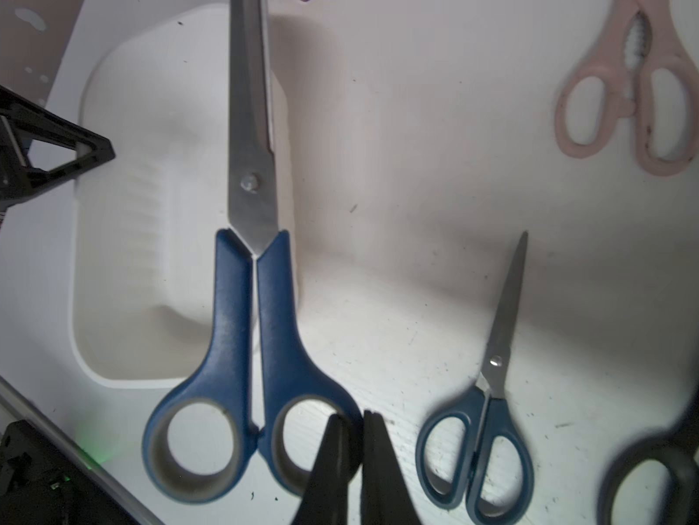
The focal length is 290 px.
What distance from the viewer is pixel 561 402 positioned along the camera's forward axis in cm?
17.6

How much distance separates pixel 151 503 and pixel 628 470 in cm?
34.6

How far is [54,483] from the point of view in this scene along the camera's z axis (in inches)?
9.99

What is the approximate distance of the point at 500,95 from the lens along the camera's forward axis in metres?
0.209

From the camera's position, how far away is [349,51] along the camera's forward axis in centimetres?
24.7

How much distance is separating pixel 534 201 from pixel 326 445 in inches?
7.48

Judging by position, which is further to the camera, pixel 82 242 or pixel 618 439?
pixel 82 242

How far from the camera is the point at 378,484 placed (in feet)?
0.213

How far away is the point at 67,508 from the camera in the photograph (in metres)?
0.253

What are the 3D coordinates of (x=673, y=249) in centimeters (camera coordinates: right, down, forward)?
(18.8, -0.7, 17.0)

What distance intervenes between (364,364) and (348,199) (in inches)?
4.52

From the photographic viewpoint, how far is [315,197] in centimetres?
23.7

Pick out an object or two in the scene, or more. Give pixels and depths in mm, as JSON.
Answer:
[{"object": "large blue-handled scissors", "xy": [253, 292], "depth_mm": 93}]

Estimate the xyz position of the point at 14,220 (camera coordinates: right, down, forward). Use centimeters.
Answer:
(-40.1, -4.6, 35.0)

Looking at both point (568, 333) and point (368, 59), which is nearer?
point (568, 333)

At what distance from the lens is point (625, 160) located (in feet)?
0.599

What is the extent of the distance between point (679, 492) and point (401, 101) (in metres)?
0.274

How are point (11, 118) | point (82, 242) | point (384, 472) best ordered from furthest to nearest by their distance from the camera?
point (82, 242) → point (11, 118) → point (384, 472)
